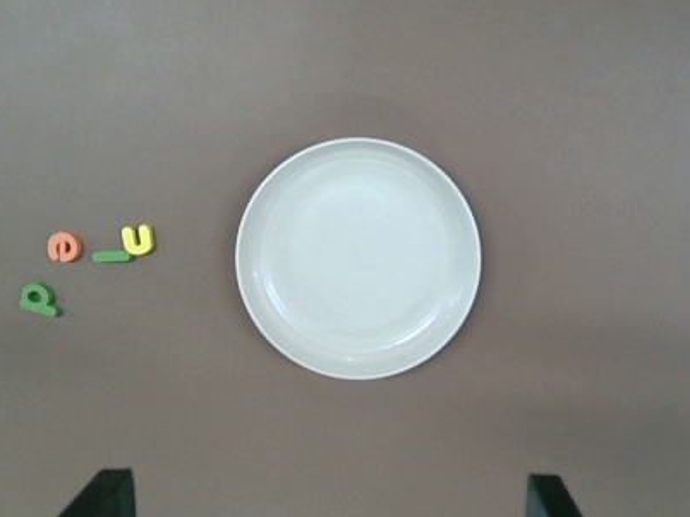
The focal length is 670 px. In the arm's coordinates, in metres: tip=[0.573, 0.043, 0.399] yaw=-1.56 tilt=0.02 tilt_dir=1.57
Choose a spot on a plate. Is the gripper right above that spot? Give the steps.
Plate: at (359, 253)
Where the gripper would land: (374, 262)
Error right in the image: about -0.013 m
Error up in the image: about 0.007 m
Image right, in the arm's axes = (cos(yaw), sin(yaw)) = (cos(-1.56), sin(-1.56)) = (0.011, -1.000)
Image up, in the arm's axes = (-sin(yaw), cos(yaw)) = (1.000, 0.011)
Move = error right * image right + error up * image up = -0.013 * (0.011, -1.000) + 0.007 * (1.000, 0.011) = (0.007, 0.013) m
Goal = tip + move = (0.573, 0.043) + (0.007, 0.013) = (0.580, 0.056) m
Length of the move = sqrt(0.007^2 + 0.013^2) = 0.015 m
Lined up (within 0.02 m)? 0.015 < 0.02, so yes
